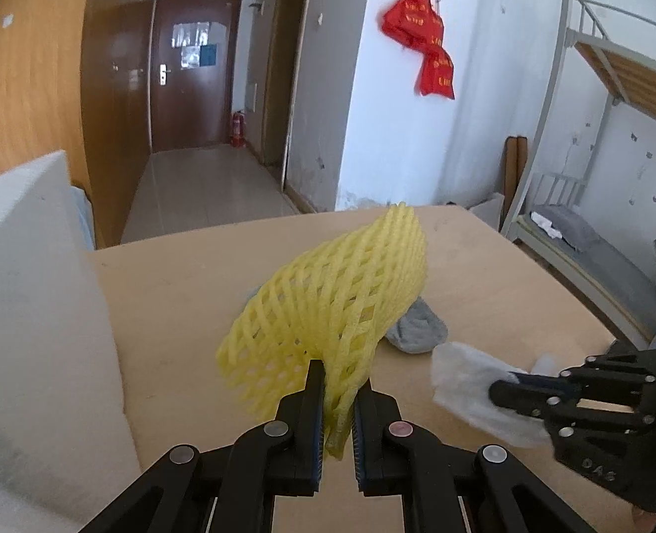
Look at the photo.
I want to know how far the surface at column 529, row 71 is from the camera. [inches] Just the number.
60.0
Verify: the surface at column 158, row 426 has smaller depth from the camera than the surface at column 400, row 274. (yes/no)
No.
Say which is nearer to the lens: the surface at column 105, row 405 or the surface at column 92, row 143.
surface at column 105, row 405
